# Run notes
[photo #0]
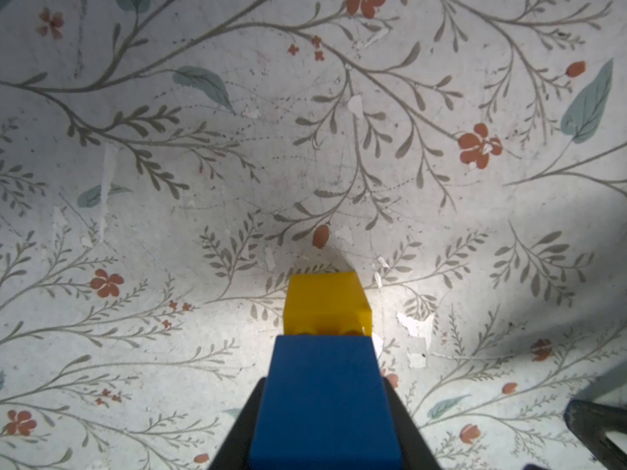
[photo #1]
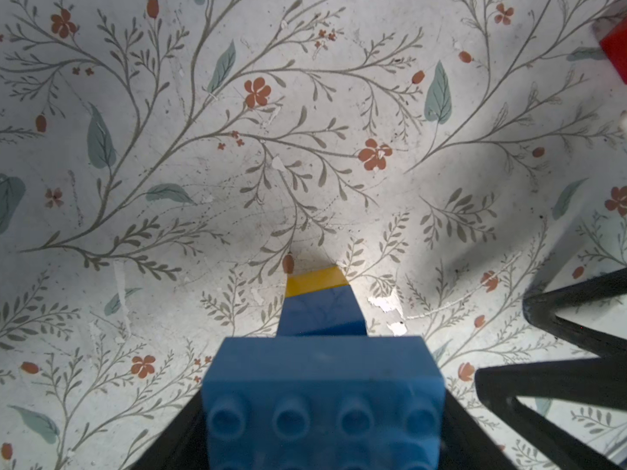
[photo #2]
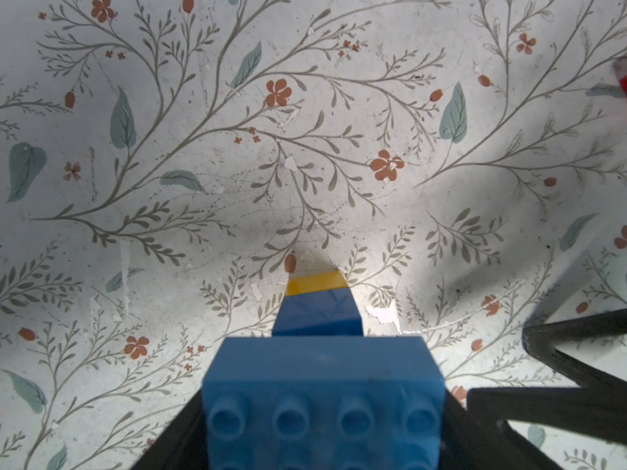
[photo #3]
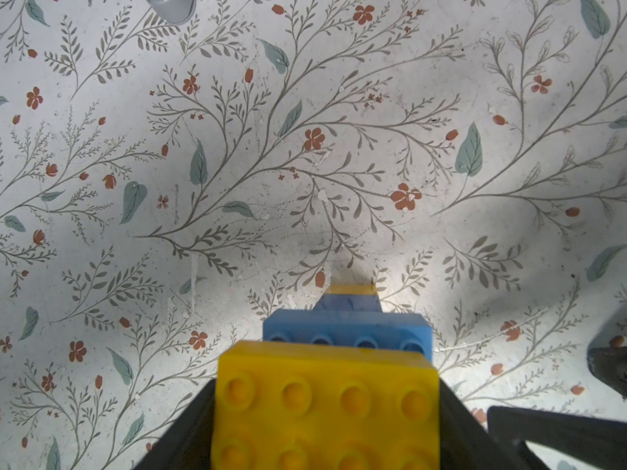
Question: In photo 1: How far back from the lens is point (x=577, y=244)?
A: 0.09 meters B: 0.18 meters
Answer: B

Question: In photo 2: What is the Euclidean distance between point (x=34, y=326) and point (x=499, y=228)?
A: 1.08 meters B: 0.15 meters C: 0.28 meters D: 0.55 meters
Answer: C

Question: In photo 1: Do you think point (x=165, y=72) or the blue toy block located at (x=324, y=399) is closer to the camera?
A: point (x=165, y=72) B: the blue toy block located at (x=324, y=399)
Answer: B

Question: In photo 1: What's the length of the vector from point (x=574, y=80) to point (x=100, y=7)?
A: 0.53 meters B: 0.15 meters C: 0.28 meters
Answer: C

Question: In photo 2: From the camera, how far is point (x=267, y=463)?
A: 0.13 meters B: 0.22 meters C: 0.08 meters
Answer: C

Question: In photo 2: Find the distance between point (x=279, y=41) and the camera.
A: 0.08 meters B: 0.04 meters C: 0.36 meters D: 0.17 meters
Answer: D

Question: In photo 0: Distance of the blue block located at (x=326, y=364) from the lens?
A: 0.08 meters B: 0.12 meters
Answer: A

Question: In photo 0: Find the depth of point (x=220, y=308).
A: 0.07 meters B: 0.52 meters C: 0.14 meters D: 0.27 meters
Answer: C

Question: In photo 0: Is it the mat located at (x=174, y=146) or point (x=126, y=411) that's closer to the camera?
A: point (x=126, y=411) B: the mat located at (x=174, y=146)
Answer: B

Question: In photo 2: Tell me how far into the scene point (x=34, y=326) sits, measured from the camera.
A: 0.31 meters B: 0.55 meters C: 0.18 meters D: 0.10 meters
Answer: C

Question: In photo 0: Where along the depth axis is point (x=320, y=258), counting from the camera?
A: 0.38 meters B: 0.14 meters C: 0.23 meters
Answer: B

